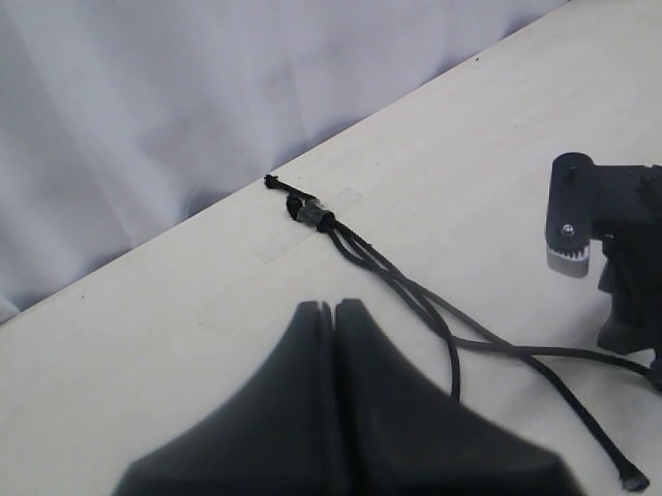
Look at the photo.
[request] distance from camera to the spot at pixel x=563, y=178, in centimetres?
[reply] about 32cm
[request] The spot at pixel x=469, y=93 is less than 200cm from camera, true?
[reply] yes
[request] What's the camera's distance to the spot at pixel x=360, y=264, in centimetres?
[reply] about 52cm
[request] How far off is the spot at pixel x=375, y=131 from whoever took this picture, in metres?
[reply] about 0.69m
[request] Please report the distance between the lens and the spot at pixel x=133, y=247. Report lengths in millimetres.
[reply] about 596mm
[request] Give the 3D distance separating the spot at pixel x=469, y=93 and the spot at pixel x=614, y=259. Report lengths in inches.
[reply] about 18in
